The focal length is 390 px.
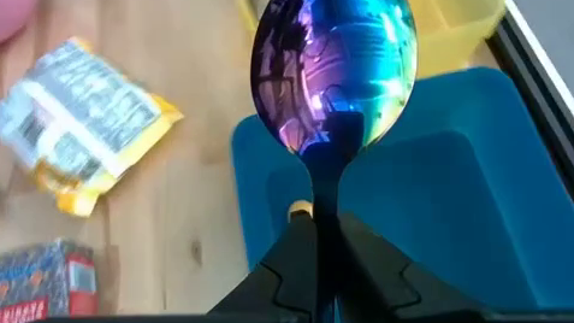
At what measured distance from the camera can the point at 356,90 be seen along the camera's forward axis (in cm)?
9.8

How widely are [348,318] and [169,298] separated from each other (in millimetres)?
227

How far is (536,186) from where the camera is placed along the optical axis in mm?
247

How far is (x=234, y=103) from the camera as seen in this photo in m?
0.347

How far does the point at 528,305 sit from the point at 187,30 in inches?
14.41

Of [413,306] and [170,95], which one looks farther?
[170,95]

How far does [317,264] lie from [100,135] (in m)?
0.280

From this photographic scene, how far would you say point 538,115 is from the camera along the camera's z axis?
11.77 inches

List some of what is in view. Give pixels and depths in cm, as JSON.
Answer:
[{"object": "spoon", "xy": [331, 56], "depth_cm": 9.9}]

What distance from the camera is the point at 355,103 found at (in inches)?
3.85

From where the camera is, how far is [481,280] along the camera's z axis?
0.263 meters

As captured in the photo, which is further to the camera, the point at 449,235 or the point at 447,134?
the point at 447,134

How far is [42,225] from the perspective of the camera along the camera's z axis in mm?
320

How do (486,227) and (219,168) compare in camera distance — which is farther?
(219,168)

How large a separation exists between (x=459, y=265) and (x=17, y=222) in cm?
34.6

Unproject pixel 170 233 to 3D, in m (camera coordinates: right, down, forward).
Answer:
(-0.090, 0.055, 0.304)

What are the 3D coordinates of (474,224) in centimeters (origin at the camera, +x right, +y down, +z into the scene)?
(13.5, 4.5, 27.9)

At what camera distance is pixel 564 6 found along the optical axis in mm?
1362
